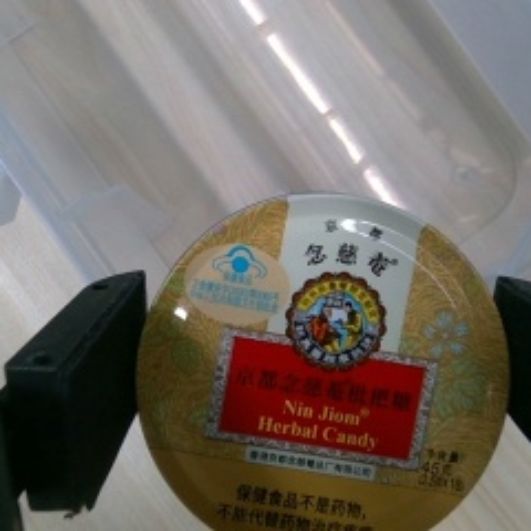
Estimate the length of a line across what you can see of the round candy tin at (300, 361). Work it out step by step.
Real size ≈ 6.3 cm
Endpoints: (138, 361), (507, 361)
Size in pixels = 507 − 138 = 369 px
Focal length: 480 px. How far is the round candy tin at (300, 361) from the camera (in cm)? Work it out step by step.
Depth = focal length × real size / size in pixels = 480 × 6.3 / 369 = 8.2 cm
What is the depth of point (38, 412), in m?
0.065
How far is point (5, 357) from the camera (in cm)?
23.4
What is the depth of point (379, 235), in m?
0.080
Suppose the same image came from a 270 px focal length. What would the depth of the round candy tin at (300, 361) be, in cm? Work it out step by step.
Depth = focal length × real size / size in pixels = 270 × 6.3 / 369 = 4.6 cm
